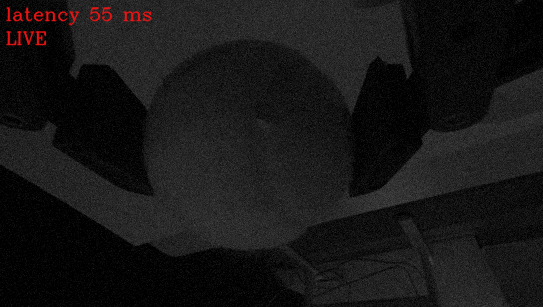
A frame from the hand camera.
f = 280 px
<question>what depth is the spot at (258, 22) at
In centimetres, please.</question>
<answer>25.4 cm</answer>
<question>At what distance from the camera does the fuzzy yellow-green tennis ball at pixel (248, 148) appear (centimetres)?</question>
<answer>7.3 cm</answer>
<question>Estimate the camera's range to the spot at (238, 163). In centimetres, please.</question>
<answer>7.3 cm</answer>
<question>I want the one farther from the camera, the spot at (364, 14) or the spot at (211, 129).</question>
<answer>The spot at (364, 14)</answer>
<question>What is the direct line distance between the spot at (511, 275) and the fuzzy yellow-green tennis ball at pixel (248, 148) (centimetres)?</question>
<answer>187.0 cm</answer>
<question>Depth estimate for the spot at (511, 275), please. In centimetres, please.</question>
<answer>137.1 cm</answer>
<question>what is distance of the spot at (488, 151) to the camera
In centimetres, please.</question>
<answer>34.3 cm</answer>
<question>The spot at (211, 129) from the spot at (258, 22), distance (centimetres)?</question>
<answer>21.5 cm</answer>
